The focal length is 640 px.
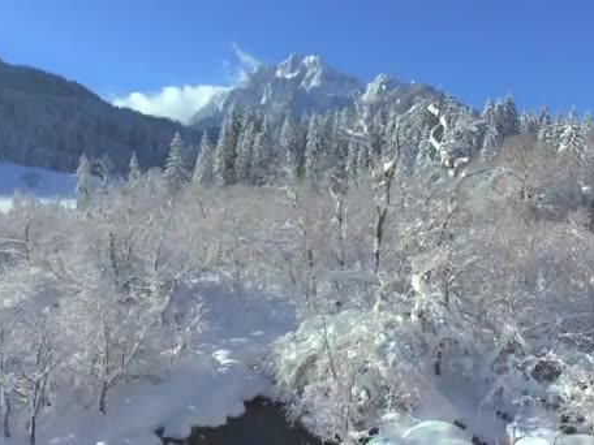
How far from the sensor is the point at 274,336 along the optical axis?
108 feet

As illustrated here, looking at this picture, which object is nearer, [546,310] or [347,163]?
[546,310]

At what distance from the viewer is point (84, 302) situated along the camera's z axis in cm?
2643

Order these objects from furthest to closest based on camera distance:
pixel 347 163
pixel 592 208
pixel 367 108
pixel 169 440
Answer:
pixel 347 163 > pixel 592 208 > pixel 367 108 > pixel 169 440

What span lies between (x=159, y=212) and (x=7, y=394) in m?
23.1

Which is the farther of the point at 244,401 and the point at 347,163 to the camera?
the point at 347,163

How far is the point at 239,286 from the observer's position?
3693cm

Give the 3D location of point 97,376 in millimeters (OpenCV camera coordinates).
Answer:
(-7620, 5884, 24518)

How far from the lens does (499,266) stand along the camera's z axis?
96.8 feet

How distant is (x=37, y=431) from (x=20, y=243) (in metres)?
23.5

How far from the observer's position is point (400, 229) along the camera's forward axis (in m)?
29.2

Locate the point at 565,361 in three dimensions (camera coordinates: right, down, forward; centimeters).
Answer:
(997, 514, 2359)

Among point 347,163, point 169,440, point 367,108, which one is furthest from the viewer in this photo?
point 347,163

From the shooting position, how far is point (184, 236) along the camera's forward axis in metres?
43.7

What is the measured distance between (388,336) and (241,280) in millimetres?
14347

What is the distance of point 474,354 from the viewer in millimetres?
25743

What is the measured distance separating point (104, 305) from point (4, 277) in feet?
39.6

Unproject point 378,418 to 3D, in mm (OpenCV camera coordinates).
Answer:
(3023, 7273, 23709)

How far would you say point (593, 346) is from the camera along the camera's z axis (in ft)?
86.1

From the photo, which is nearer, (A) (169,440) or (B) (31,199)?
(A) (169,440)

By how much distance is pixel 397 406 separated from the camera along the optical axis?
23761 millimetres

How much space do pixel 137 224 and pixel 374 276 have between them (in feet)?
51.0

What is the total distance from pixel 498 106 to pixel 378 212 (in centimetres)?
3840
